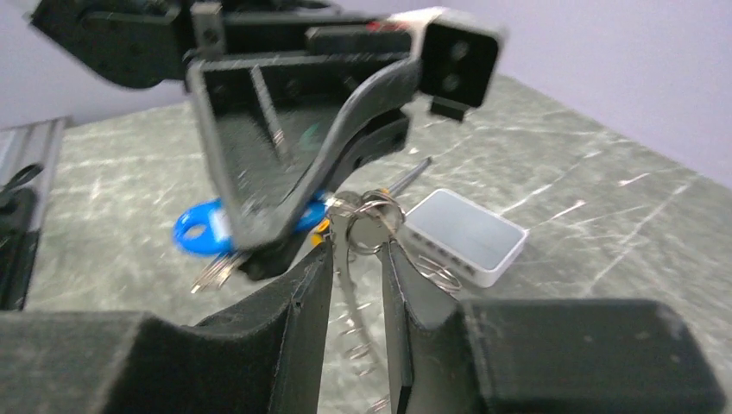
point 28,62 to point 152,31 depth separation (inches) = 13
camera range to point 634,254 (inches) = 14
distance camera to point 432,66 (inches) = 8
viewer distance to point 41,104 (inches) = 22
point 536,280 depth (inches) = 13
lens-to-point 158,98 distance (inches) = 25
